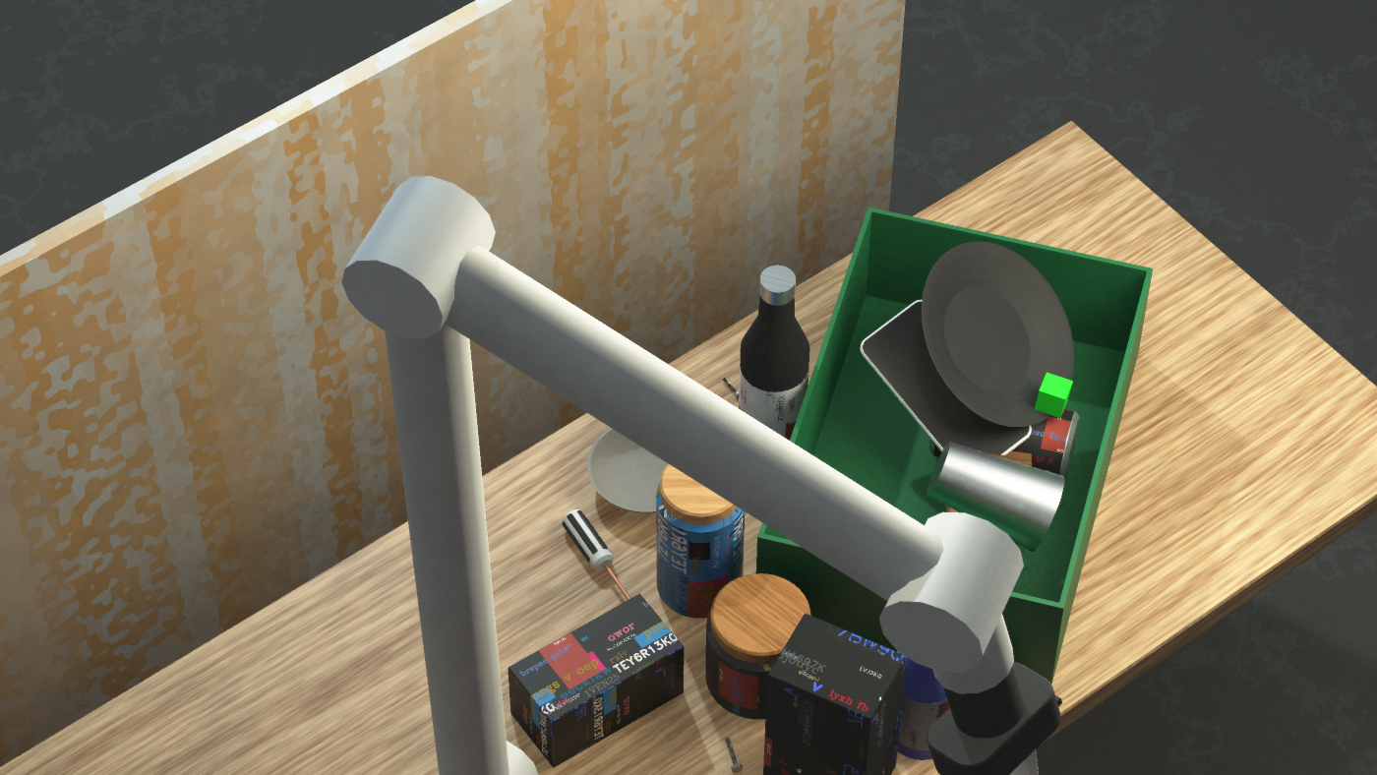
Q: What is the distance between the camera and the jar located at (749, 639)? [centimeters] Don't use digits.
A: Two hundred eighty centimetres
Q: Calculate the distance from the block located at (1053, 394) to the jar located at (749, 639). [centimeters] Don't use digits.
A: Thirty-seven centimetres
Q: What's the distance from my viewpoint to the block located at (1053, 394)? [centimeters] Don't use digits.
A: Two hundred ninety-five centimetres
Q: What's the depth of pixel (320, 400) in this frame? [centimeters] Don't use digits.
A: Three hundred twenty-six centimetres
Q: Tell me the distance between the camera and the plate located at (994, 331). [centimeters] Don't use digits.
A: Two hundred ninety-nine centimetres
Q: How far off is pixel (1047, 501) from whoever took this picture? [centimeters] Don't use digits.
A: Two hundred eighty-eight centimetres
